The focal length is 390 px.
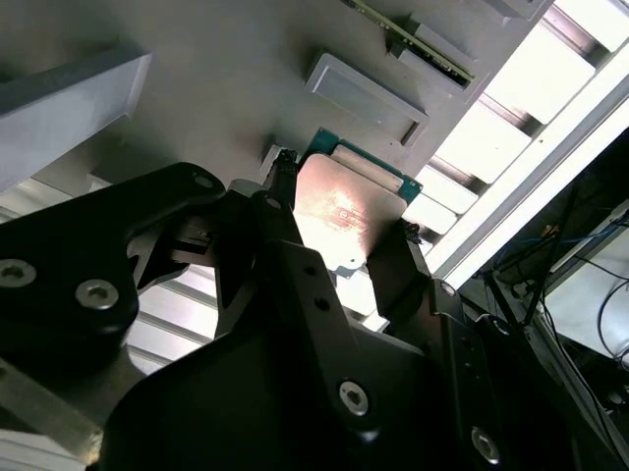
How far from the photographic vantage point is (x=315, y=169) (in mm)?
139

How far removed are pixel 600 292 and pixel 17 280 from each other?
4.800 feet

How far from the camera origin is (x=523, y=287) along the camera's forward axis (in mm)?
1303

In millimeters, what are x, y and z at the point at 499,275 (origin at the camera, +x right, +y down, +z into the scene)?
(610, 136, 1266)

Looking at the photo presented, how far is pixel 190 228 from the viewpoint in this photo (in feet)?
0.344

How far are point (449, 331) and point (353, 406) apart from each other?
0.041 m

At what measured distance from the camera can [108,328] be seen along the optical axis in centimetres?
6.2

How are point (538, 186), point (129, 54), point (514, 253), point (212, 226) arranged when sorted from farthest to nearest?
point (514, 253) → point (538, 186) → point (129, 54) → point (212, 226)

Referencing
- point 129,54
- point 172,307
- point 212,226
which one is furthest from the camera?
point 172,307

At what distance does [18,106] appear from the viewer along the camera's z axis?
10.5 centimetres

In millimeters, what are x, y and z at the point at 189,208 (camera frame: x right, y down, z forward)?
(-31, -6, 99)

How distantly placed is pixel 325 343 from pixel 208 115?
0.155 meters

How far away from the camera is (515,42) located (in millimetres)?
170

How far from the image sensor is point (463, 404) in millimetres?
72

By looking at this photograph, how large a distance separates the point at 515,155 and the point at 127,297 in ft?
0.674

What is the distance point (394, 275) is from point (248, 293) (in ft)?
0.202

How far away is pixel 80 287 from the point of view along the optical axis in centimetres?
6.5

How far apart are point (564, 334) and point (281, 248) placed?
151.2cm

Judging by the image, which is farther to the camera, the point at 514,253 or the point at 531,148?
the point at 514,253

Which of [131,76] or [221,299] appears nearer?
[221,299]

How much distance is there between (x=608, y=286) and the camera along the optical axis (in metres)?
1.164

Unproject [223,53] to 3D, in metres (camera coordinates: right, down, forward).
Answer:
(-0.041, -0.082, 0.176)

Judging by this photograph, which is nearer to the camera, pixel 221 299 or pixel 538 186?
pixel 221 299
